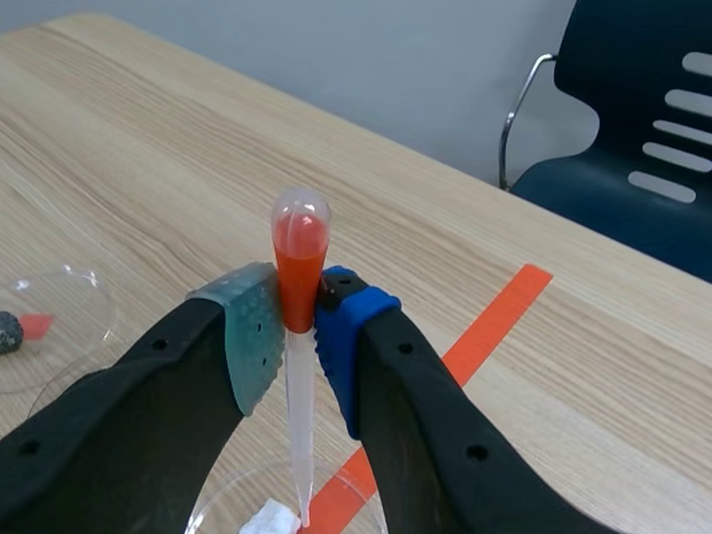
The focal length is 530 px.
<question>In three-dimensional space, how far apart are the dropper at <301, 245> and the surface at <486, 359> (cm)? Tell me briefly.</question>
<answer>It comes to 23.4 centimeters.</answer>
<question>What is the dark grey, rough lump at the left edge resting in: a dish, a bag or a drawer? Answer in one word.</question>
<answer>Dish</answer>
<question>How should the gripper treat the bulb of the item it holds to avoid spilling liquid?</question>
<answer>Avoid squeezing it hard.</answer>
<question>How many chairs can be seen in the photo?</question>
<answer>There is one chair.</answer>
